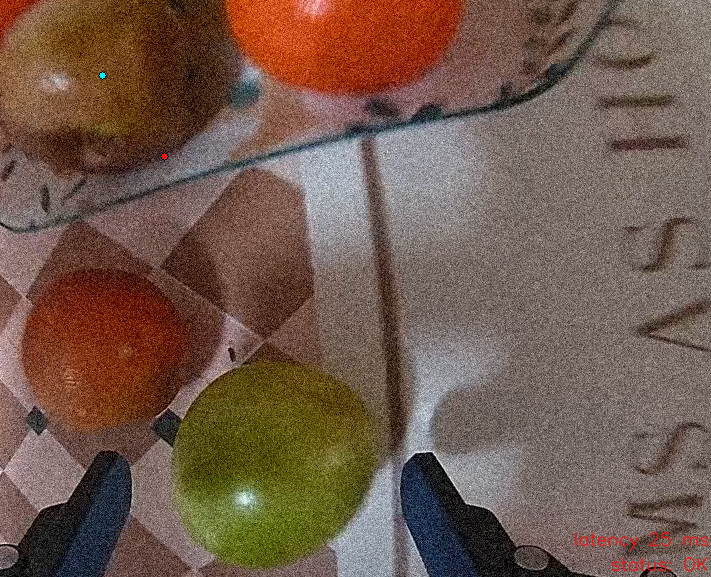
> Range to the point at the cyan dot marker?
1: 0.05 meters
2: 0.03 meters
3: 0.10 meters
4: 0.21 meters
3
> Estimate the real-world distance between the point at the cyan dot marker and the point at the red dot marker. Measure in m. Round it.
0.04 meters.
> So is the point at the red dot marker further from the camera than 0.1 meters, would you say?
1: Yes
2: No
1
